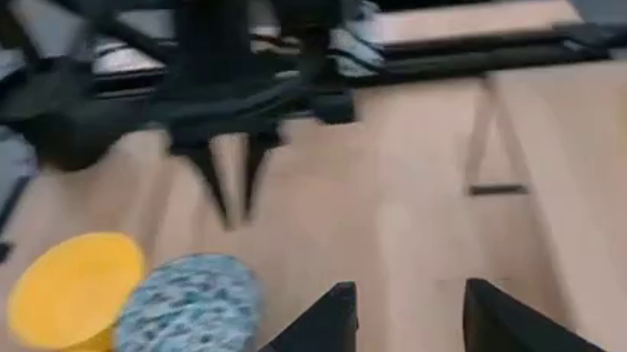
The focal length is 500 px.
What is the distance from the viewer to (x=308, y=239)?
51.0 cm

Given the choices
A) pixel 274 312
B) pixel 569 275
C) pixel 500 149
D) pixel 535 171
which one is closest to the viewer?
pixel 569 275

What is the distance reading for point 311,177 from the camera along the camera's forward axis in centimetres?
57.3

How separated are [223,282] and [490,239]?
25.7 cm

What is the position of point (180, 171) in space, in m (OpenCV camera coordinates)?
(-0.162, -0.004, 0.624)

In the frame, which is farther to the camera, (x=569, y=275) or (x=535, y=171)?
(x=535, y=171)

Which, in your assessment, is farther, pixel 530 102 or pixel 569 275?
pixel 530 102

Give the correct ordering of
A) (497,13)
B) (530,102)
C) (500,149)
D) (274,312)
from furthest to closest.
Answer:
1. (497,13)
2. (500,149)
3. (274,312)
4. (530,102)

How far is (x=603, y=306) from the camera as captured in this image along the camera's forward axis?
0.248m

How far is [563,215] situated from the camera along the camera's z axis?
295 mm

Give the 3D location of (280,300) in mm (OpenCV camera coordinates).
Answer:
(-30, 119, 463)

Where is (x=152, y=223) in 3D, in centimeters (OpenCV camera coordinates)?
(-18.0, 5.5, 56.9)

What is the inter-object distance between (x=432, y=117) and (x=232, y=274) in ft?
1.055

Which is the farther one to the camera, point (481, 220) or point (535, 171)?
point (481, 220)

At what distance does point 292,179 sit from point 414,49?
0.267 metres

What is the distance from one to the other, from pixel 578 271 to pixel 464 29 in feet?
1.746

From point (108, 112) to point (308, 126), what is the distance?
9.48 inches

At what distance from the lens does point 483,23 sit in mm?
724

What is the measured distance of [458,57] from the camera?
2.159 ft

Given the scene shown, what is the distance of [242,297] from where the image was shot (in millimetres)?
431

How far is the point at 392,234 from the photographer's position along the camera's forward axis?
49.2 cm

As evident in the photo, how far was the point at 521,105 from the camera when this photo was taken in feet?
1.233

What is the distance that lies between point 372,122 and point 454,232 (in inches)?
7.94
